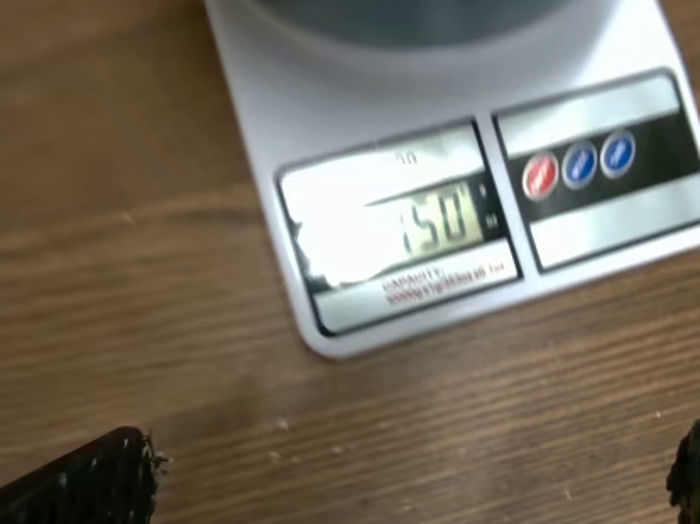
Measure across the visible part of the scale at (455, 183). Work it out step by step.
Real size ~ 15.2 cm
Edge pixels: (250, 166), (671, 39)
Apparent size = sqrt((671 - 250)**2 + (166 - 39)**2) = 440 px
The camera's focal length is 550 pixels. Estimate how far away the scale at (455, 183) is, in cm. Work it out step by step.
Distance = focal length * real size / apparent size = 550 * 15.2 / 440 = 19.0 cm
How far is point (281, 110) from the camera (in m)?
0.177
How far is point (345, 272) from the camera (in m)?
0.174
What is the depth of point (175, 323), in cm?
18.4
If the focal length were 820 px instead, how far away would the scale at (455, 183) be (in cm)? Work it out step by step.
Distance = focal length * real size / apparent size = 820 * 15.2 / 440 = 28.3 cm
